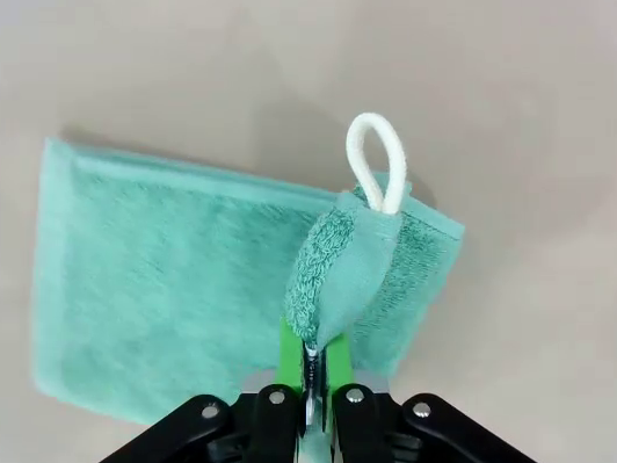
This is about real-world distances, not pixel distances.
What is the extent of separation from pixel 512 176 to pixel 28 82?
27.2cm

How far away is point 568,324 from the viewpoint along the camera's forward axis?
0.252 meters

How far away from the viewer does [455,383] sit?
0.854 feet

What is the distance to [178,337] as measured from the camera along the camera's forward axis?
0.741 feet

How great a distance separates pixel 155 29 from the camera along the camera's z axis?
181 millimetres

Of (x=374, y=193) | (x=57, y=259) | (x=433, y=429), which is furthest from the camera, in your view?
(x=57, y=259)

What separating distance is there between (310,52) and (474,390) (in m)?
0.239

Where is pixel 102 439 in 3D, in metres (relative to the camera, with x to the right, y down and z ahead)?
(-0.156, 0.157, 0.265)

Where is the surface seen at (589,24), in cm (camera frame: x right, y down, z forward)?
(16.8, -12.3, 18.9)

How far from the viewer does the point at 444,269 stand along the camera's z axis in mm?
218

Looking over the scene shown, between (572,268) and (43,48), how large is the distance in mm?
341

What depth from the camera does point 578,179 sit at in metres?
0.218

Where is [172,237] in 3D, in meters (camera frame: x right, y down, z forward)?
(-0.069, 0.003, 0.207)

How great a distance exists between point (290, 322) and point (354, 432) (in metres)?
0.049

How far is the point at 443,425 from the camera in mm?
91

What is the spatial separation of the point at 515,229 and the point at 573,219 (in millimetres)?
45

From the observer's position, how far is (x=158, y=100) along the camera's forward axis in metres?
0.193

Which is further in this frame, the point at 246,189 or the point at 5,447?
the point at 5,447

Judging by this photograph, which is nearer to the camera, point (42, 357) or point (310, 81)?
point (310, 81)

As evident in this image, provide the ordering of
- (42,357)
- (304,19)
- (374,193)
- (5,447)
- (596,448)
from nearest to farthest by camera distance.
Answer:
(374,193) → (304,19) → (42,357) → (5,447) → (596,448)

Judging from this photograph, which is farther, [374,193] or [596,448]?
[596,448]

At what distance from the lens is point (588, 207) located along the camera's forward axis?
22.5 centimetres

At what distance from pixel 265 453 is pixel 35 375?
0.815 ft
